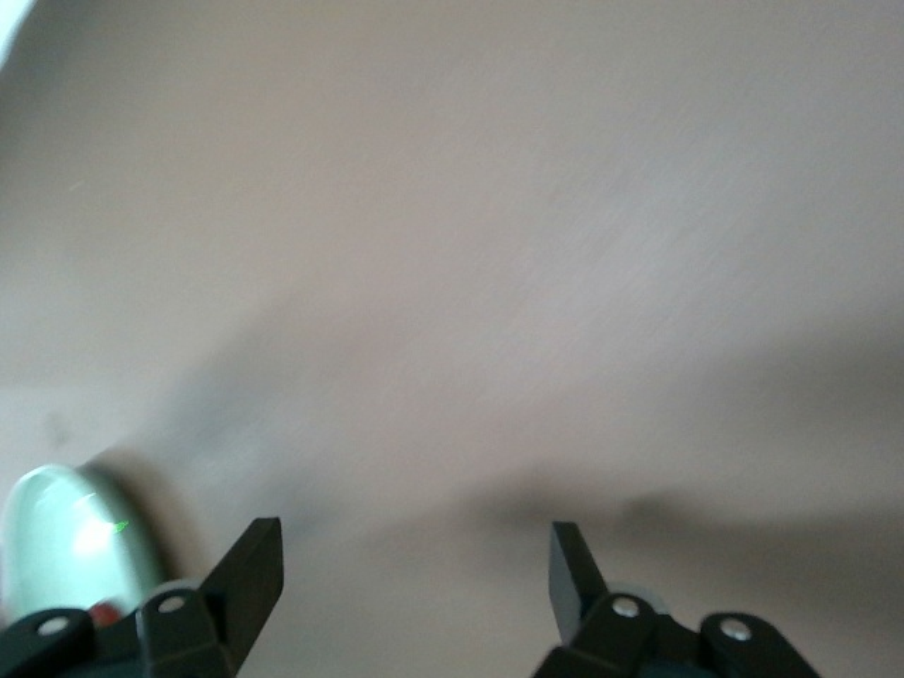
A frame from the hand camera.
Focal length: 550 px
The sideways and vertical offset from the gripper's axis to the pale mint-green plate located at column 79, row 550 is 28.8 cm left and 13.8 cm down.
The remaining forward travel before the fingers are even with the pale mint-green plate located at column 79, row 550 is 25.8 cm.
